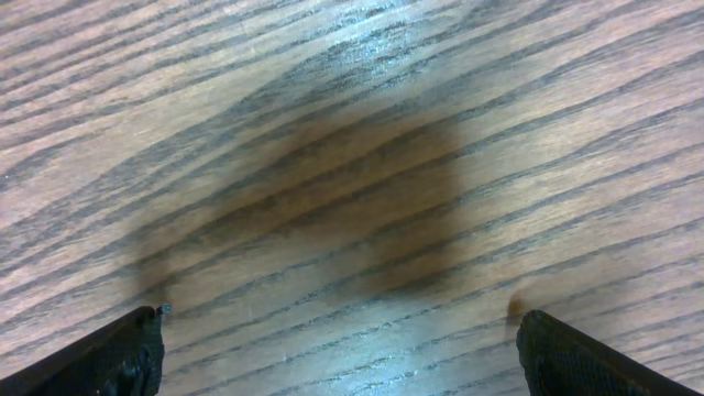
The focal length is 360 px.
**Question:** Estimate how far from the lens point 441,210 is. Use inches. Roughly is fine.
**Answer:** 4 in

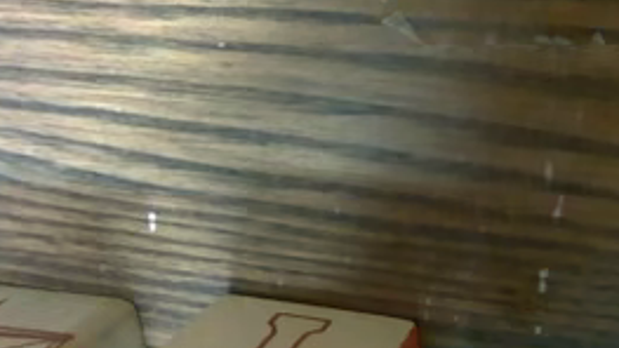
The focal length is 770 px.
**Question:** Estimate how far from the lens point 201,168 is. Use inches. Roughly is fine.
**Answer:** 4 in

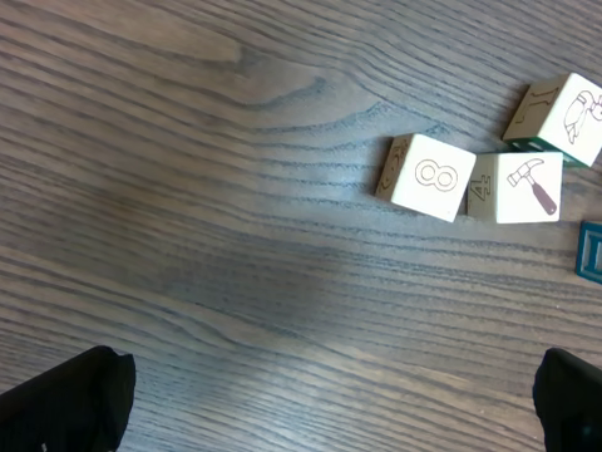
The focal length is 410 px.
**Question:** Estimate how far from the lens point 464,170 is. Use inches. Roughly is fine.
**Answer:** 7 in

